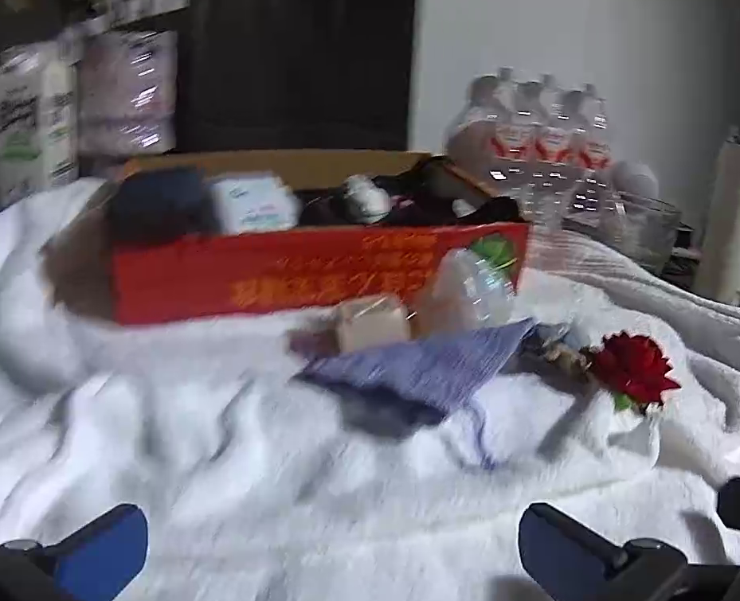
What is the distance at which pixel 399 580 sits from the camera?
0.677ft

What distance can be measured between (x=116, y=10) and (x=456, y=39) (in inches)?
16.68

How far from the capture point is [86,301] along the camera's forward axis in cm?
43.0

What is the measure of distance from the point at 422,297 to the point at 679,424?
18.6 cm

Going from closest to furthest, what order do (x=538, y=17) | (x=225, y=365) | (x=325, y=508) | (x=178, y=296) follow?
(x=325, y=508), (x=225, y=365), (x=178, y=296), (x=538, y=17)

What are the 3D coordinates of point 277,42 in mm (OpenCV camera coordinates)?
(-99, -291, 620)

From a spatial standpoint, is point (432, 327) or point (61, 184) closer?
point (432, 327)

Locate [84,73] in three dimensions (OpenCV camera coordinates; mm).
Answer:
(-319, -268, 591)

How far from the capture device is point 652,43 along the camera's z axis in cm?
75.2

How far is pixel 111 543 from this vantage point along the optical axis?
0.354ft

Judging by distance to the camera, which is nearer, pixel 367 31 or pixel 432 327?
pixel 432 327

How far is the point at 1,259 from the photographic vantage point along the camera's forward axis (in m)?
0.411

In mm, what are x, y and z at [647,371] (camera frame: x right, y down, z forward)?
(163, 38, 322)

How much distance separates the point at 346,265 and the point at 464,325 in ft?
0.344

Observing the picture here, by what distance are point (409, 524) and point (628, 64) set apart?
0.776m

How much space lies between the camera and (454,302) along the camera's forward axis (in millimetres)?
378

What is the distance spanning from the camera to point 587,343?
0.353 meters

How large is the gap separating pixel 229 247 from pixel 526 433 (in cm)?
22.9

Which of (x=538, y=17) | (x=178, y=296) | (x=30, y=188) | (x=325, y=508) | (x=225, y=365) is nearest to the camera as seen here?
(x=325, y=508)

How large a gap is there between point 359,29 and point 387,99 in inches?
3.43

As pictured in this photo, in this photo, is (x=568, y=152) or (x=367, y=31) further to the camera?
(x=568, y=152)

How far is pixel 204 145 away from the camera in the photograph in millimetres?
640

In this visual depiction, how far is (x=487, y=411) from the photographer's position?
32.0 centimetres
